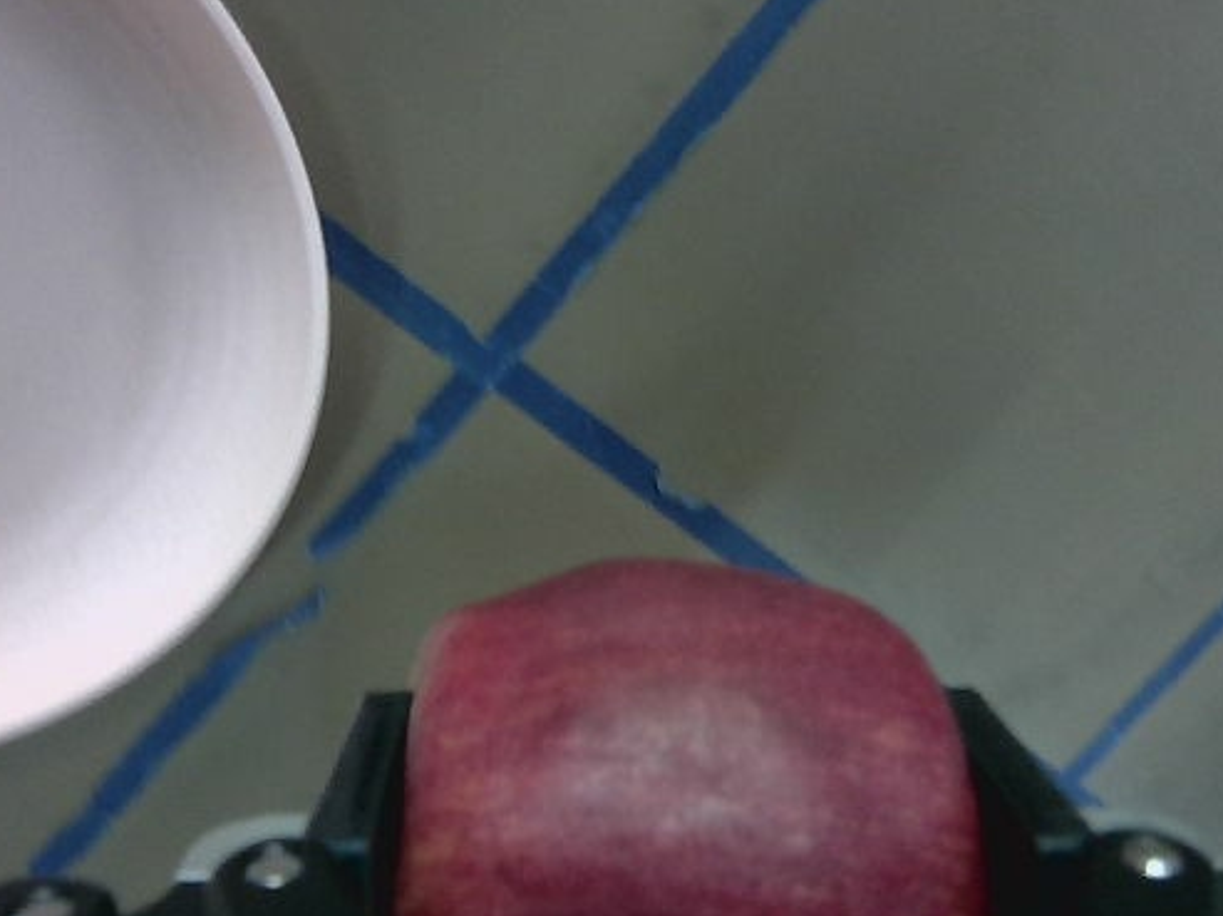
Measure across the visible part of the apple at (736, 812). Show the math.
True span ≈ 5.9 cm
Opposite edges: (405, 812), (973, 812)
Apparent span = 973 - 405 = 568 px
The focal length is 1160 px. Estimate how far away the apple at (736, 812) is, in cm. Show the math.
Distance from the camera = focal length × true span / apparent span = 1160 × 5.9 / 568 = 12.0 cm
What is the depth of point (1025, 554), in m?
0.333
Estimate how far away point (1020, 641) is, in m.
0.345
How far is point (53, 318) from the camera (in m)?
0.239
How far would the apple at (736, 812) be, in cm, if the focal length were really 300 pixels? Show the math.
Distance from the camera = focal length × true span / apparent span = 300 × 5.9 / 568 = 3.1 cm
